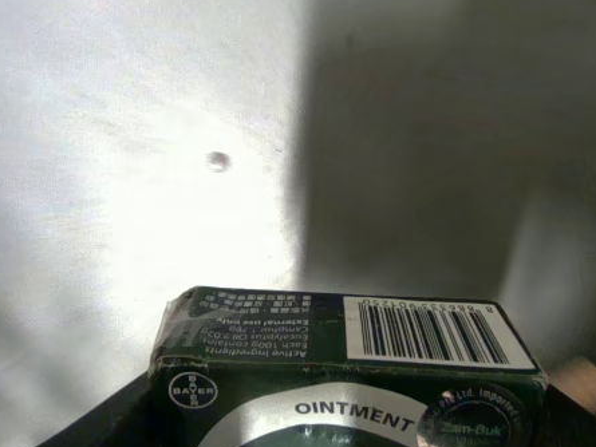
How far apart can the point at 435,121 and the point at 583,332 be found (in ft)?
0.305

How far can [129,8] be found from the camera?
0.420 ft

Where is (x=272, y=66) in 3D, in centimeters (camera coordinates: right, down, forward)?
(-0.7, -4.6, 12.9)

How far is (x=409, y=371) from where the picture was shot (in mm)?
64

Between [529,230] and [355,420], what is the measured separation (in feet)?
0.336

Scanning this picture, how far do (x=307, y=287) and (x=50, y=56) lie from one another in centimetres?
10.7

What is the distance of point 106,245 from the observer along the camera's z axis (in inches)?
6.01

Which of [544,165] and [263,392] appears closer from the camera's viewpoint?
[263,392]

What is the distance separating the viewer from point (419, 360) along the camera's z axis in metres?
0.066

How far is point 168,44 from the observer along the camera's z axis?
130mm

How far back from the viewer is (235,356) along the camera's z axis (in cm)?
6.7

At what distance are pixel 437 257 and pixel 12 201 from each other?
0.469ft

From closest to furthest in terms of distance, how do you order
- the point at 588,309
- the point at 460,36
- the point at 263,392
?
the point at 263,392, the point at 460,36, the point at 588,309

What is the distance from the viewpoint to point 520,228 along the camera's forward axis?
13.8 centimetres

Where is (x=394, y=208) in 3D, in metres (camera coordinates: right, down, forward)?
(0.031, -0.005, 0.140)

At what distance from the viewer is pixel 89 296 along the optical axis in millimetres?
160

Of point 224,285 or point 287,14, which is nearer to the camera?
point 287,14

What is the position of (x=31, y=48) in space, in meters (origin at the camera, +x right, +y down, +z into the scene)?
(-0.079, -0.052, 0.134)

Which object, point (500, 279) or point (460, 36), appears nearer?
point (460, 36)

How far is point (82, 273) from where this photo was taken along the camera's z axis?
15.7 cm

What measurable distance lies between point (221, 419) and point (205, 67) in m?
0.100

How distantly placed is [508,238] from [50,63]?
0.503 ft

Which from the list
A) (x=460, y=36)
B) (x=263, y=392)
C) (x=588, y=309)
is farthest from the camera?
(x=588, y=309)
